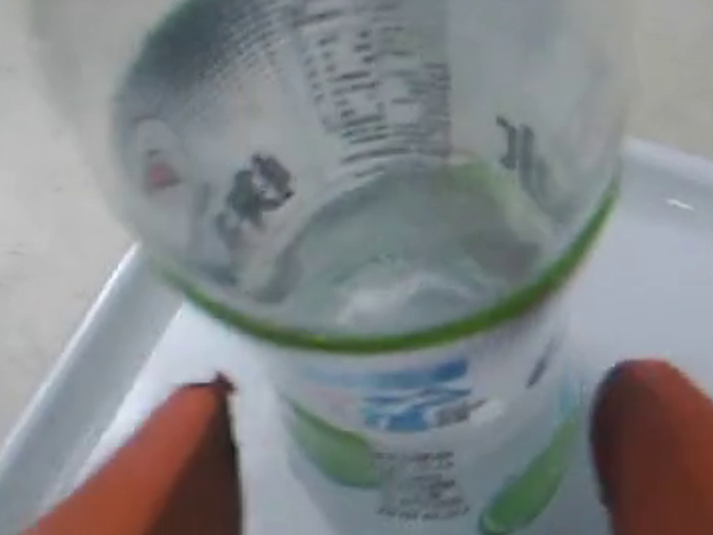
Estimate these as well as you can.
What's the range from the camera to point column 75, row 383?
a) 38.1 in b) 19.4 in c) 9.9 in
c
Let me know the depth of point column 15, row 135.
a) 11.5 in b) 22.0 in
a
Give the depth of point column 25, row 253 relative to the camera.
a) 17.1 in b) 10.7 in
b
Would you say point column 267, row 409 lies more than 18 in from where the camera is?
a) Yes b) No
b
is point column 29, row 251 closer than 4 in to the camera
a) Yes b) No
b
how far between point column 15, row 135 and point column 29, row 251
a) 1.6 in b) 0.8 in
a
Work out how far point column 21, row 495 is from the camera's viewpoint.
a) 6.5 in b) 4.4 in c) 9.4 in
c
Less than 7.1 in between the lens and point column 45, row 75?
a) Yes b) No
b
